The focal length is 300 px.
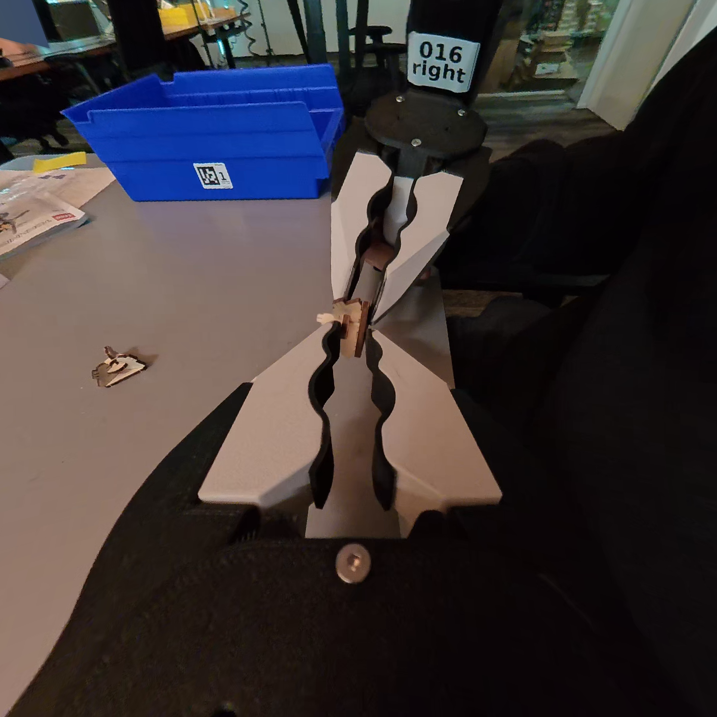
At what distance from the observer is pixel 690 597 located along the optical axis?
4.11 inches

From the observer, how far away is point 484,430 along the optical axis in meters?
0.08

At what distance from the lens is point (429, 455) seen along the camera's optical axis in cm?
7.3

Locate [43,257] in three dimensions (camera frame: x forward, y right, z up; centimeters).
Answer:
(34.2, -35.8, 11.5)

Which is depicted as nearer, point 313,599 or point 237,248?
point 313,599

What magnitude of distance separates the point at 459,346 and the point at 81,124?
0.49 metres

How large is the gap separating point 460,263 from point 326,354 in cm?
26.1

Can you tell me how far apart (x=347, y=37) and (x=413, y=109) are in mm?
2453

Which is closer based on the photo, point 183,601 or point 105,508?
point 183,601

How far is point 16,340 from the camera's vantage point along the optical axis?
25.9 centimetres

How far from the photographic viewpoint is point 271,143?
34.5 centimetres

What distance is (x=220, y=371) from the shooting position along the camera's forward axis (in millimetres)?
228

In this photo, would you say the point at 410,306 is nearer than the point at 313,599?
No

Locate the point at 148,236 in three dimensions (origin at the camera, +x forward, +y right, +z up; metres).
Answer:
(0.359, -0.251, 0.146)

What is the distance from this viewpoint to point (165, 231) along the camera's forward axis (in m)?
0.36

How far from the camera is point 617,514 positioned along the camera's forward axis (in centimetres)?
12.9

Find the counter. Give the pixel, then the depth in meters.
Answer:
(174, 272), 0.311 meters

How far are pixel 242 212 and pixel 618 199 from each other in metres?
0.39
